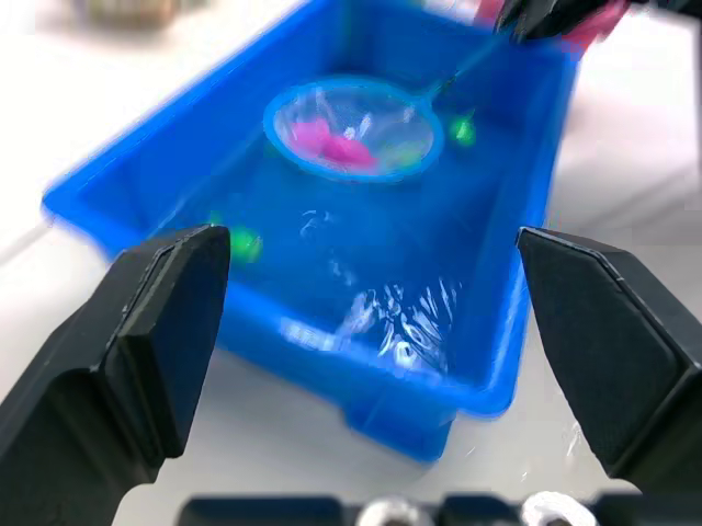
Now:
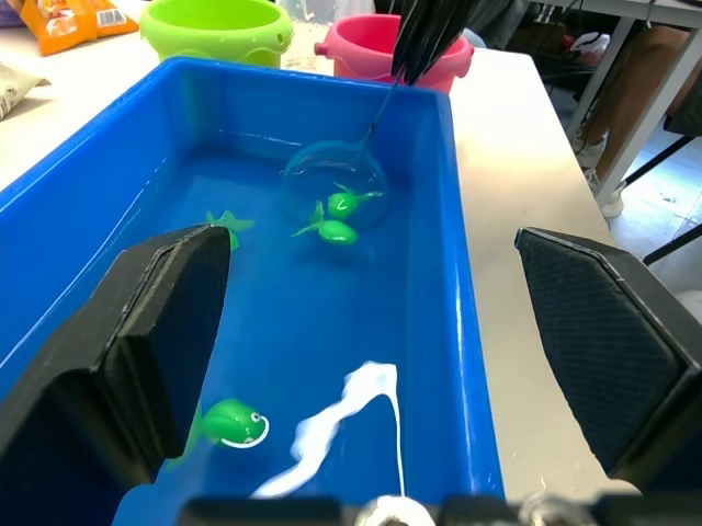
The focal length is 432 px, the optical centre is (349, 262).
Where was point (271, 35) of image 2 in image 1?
out of view
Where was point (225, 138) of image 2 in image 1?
[362, 67]
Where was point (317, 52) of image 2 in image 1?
out of view
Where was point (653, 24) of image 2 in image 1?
out of view
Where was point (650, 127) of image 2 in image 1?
out of view
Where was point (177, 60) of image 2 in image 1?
out of view
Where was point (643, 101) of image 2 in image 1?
out of view
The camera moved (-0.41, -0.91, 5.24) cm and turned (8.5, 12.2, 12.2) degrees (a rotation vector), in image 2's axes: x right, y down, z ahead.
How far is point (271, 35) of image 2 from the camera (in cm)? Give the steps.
In image 1: out of view, so can't triangulate
Depth by eye ~ 31.6 cm
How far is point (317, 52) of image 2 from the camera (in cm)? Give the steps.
In image 1: out of view, so can't triangulate
Depth by eye ~ 32.4 cm
